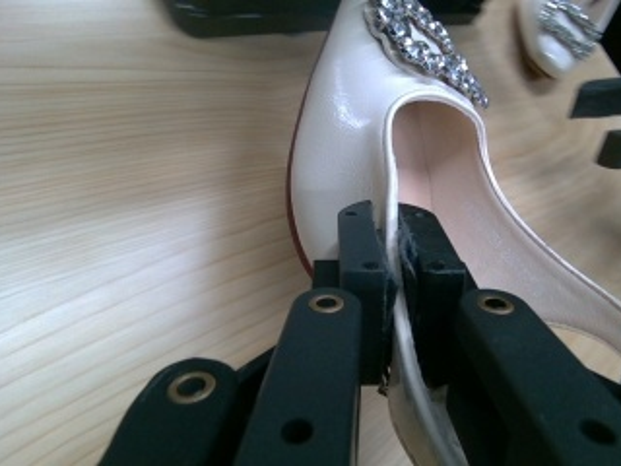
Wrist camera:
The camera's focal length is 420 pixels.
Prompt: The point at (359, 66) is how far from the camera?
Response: 0.149 m

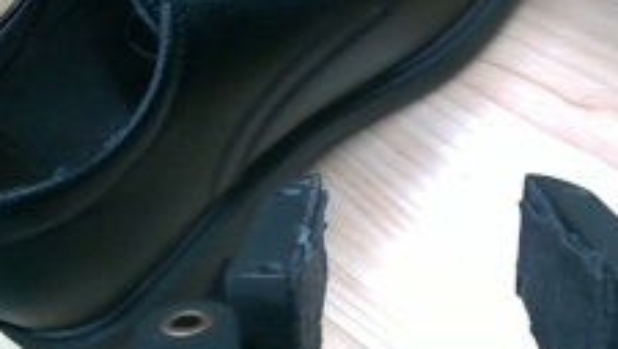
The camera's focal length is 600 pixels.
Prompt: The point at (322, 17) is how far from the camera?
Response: 0.176 m

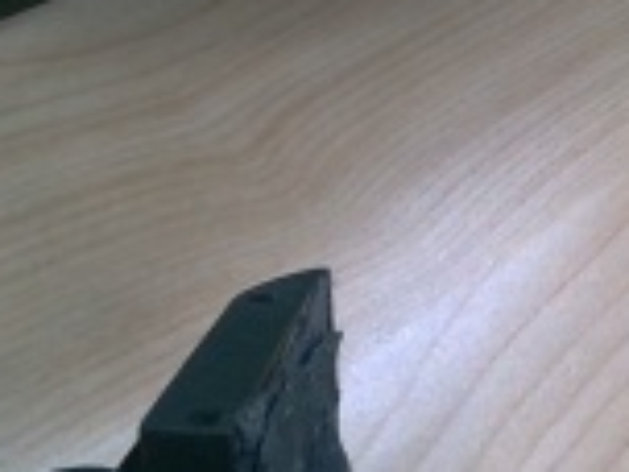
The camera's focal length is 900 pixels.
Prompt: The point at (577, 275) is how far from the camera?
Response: 0.179 m

